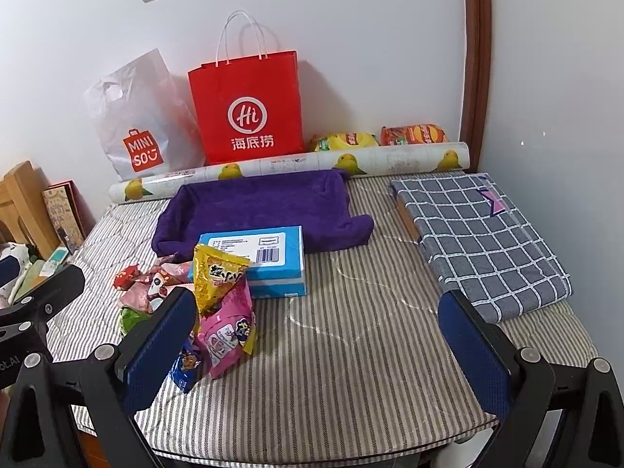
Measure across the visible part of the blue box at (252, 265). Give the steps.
Real span ≈ 9.9 cm
Opposite edges: (250, 229), (255, 298)
Span in pixels = √((255 - 250)² + (298 - 229)²) = 69 px
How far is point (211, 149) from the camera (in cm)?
63.5
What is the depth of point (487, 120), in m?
0.693
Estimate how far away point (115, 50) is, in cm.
55.9
